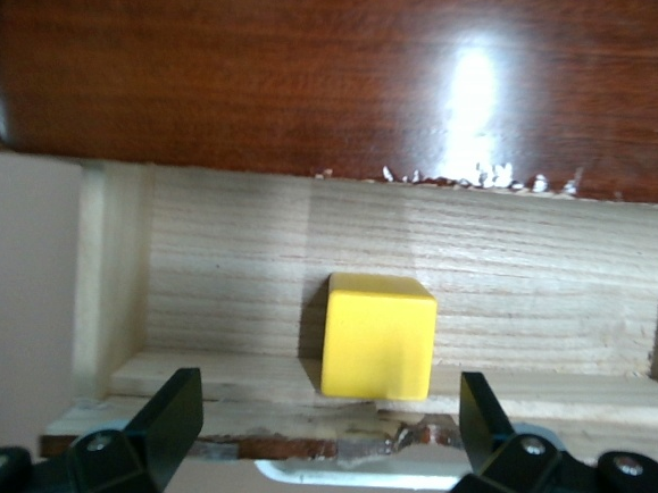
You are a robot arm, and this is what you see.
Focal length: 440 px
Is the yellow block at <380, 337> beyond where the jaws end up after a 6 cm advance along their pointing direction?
No.

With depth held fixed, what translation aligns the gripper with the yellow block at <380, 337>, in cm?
To line the gripper up with the yellow block at <380, 337>, it should move 1.8 cm right and 0.3 cm up.

